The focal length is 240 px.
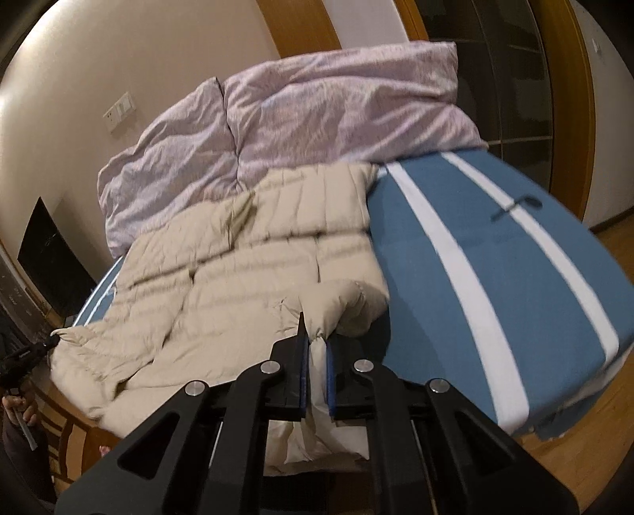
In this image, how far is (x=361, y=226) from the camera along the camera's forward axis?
11.06 inches

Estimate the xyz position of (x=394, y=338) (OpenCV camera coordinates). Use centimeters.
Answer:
(6.5, 6.8, 19.0)

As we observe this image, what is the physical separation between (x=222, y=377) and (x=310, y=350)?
0.129 m

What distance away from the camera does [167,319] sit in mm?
254

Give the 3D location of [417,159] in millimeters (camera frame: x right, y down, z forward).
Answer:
(214, -208, 457)

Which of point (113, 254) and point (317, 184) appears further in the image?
point (113, 254)

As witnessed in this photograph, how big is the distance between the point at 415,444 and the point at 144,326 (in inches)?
13.08

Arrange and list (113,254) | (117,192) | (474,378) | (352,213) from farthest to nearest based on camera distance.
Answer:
(113,254) → (117,192) → (352,213) → (474,378)

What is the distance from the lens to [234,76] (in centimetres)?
47.7

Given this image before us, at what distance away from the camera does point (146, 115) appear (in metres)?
0.569

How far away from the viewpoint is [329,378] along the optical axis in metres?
0.075

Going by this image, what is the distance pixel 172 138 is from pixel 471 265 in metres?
0.738

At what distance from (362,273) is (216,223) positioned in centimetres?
26.8

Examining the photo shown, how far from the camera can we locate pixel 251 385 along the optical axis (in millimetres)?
66

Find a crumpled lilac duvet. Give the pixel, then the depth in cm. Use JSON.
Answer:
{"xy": [317, 111], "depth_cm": 44.6}

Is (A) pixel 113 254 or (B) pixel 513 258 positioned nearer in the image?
(B) pixel 513 258

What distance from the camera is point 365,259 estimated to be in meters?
0.239

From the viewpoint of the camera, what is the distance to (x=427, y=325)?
18.7 centimetres
